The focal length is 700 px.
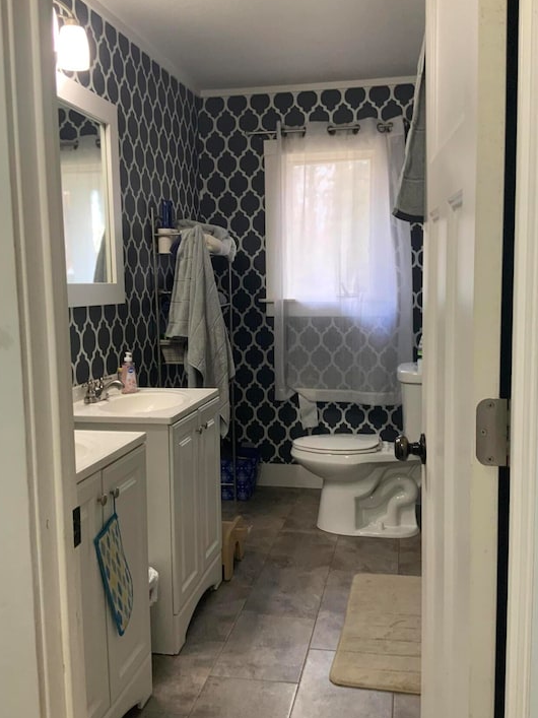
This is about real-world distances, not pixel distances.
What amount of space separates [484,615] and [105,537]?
1.19 metres

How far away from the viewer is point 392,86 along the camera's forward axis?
4074mm

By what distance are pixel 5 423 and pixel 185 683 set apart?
1.62 meters

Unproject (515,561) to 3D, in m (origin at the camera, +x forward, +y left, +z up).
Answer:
(0.80, -0.28, -0.23)

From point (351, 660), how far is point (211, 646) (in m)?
0.50

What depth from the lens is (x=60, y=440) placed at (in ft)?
3.35

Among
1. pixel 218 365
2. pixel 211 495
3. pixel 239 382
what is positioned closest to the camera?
pixel 211 495

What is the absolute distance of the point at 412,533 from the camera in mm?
3606

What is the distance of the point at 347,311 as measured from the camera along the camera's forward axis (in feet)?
13.6

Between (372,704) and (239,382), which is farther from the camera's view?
(239,382)

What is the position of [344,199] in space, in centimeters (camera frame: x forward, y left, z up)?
(407, -44, 93)

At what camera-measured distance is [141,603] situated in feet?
6.90

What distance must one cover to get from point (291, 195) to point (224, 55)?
0.88 meters

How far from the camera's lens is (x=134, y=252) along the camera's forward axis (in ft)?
11.0

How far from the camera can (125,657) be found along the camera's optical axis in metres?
1.98

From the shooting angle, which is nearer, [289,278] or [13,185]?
[13,185]

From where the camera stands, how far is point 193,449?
8.53ft

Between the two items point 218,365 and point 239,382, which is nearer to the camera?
point 218,365

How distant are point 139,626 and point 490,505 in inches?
60.2

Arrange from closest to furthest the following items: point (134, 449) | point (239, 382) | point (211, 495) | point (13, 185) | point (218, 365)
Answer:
1. point (13, 185)
2. point (134, 449)
3. point (211, 495)
4. point (218, 365)
5. point (239, 382)

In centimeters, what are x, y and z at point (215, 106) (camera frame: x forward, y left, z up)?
(426, 33, 154)

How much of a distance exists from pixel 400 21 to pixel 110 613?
283cm

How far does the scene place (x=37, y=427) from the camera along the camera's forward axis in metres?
0.98
